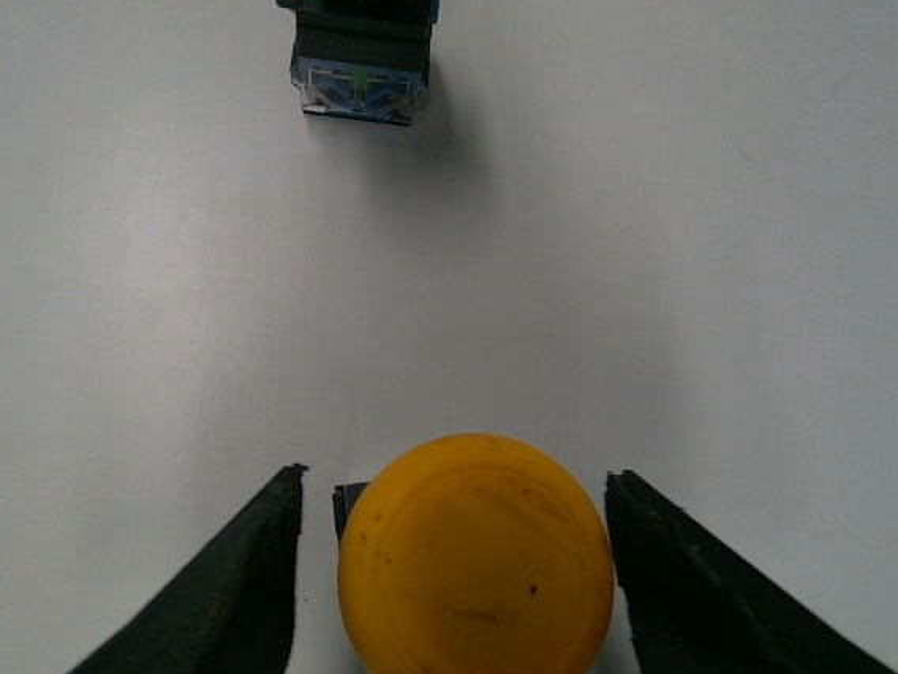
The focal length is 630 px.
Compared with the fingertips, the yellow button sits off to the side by 3 mm right.
